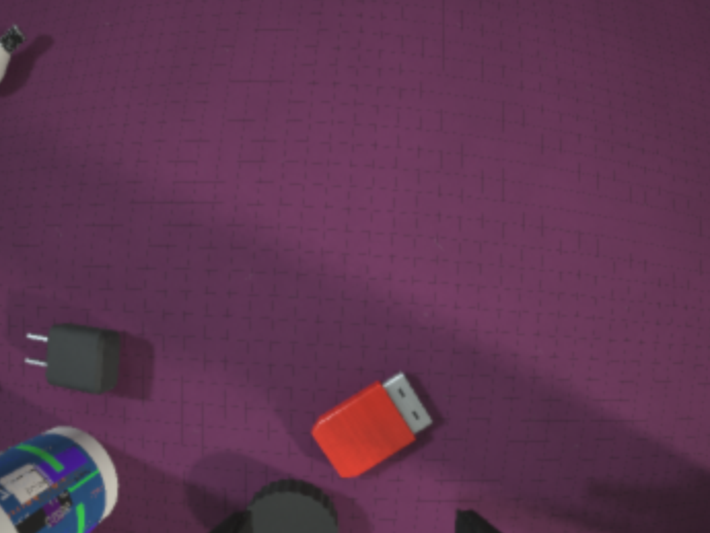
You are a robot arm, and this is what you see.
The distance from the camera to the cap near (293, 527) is 20.1 centimeters.
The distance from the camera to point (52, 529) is 14.9 centimeters.
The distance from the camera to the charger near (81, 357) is 19.9 centimeters.
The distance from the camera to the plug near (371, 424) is 21.2 centimeters.
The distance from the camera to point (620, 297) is 23.3 centimeters.
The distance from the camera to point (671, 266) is 23.6 centimeters.
